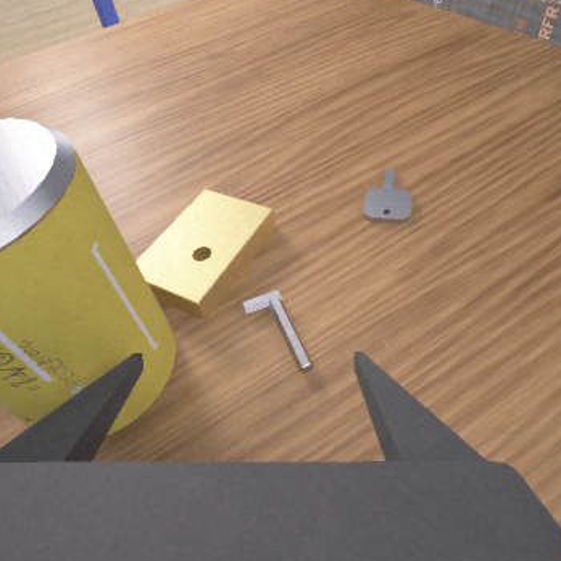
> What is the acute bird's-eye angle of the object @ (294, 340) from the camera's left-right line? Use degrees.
69
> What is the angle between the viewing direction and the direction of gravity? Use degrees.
40
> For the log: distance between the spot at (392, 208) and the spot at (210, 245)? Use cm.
10.5
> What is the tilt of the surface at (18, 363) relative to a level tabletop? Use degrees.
90
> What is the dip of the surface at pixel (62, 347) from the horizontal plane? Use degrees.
90
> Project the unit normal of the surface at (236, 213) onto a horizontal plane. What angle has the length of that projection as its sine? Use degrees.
0
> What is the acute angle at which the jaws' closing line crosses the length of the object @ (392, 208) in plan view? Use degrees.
77
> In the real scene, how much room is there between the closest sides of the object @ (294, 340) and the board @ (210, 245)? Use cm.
1.3
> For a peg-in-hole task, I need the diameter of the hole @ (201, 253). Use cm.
1.1
